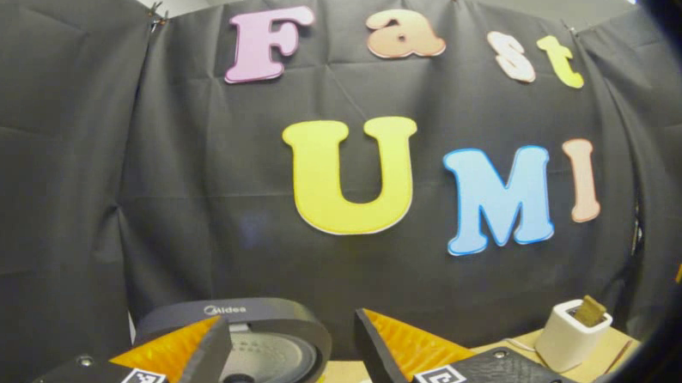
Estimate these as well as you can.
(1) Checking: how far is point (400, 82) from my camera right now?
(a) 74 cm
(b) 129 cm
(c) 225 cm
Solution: a
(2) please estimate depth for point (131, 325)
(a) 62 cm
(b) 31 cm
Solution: a
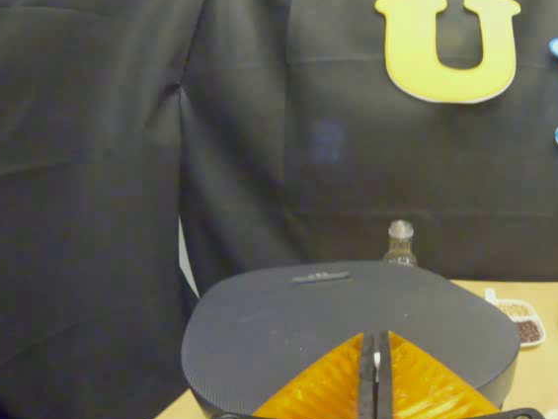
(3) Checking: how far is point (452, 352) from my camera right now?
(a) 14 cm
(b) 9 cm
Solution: a
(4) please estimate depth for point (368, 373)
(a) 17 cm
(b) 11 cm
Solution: b
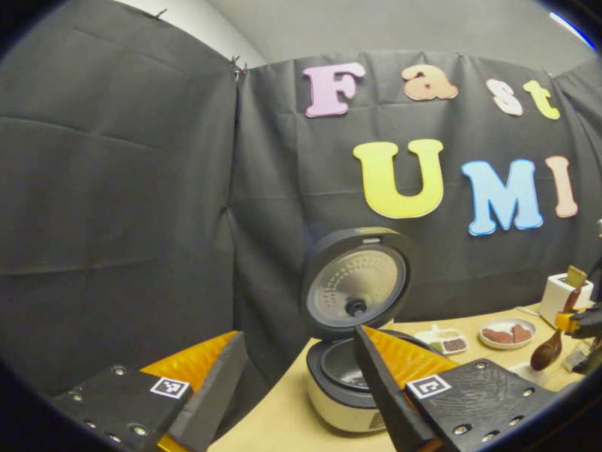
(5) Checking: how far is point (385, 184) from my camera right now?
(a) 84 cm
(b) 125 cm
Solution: a
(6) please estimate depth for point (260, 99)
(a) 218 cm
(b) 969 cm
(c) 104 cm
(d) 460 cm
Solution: c
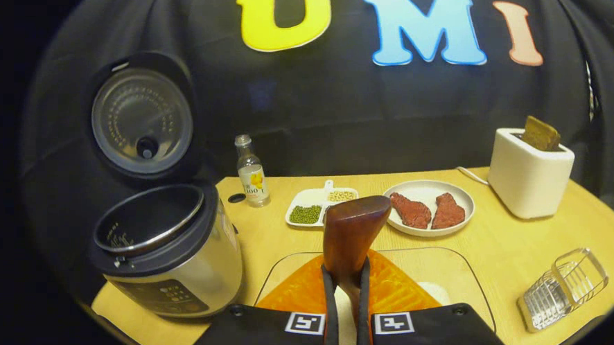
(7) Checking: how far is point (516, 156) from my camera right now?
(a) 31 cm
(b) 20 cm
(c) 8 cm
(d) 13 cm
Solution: a
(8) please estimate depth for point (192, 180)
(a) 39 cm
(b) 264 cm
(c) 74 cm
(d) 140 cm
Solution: a
